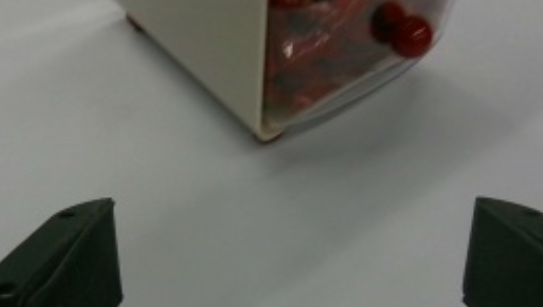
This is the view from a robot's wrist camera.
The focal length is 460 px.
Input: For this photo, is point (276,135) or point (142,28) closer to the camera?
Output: point (276,135)
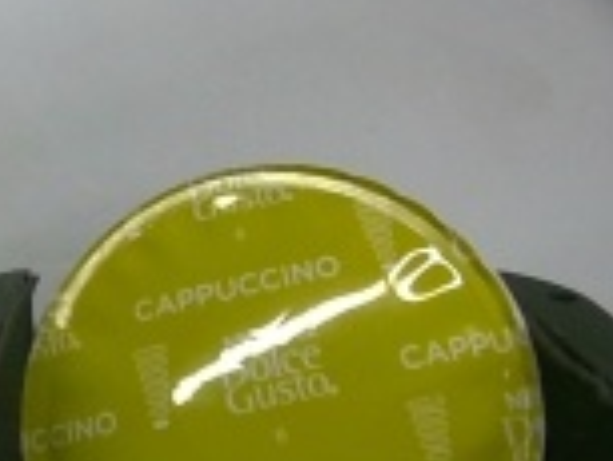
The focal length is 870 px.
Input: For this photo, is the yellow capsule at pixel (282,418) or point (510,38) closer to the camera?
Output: the yellow capsule at pixel (282,418)
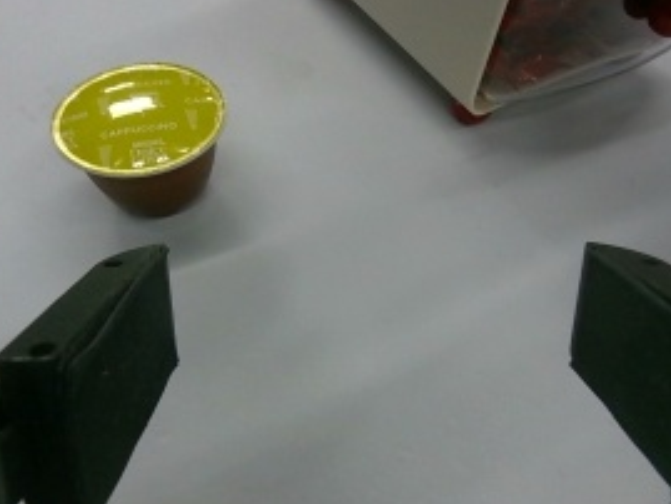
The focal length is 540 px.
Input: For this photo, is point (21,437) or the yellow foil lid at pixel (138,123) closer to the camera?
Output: point (21,437)
